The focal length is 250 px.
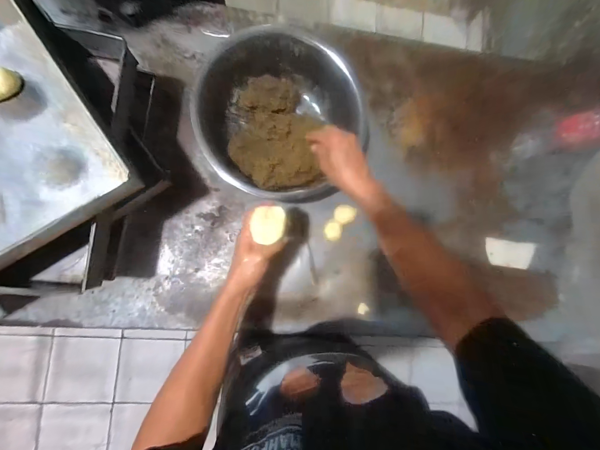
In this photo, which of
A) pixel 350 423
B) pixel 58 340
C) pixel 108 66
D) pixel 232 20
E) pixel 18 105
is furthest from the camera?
pixel 58 340

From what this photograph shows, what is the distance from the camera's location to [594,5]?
99.2cm

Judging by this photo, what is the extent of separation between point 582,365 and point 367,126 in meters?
1.053

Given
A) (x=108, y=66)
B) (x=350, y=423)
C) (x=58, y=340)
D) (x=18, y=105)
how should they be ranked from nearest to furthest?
(x=350, y=423) < (x=18, y=105) < (x=108, y=66) < (x=58, y=340)

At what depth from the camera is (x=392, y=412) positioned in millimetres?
297

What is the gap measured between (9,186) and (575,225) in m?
1.317

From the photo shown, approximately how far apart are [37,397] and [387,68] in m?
2.010

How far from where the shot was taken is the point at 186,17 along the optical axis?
654 mm

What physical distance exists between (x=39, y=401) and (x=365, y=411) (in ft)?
5.655

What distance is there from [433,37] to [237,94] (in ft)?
5.603

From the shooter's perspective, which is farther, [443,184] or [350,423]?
[443,184]

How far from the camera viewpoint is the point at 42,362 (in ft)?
4.014

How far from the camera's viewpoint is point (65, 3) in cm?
58.8

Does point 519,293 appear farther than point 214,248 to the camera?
Yes

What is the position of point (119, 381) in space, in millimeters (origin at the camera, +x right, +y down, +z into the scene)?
(-884, 767, 1249)

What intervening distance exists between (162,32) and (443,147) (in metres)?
0.804

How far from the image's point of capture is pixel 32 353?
131.6cm

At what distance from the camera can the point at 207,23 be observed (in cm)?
65.7

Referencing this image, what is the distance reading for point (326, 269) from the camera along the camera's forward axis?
669mm

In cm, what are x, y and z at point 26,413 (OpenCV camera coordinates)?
(-135.9, 94.0, 126.7)

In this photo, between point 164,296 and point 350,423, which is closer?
point 350,423

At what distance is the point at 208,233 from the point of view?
620 millimetres

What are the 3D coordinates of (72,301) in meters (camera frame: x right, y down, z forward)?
(-0.500, 0.169, 0.560)
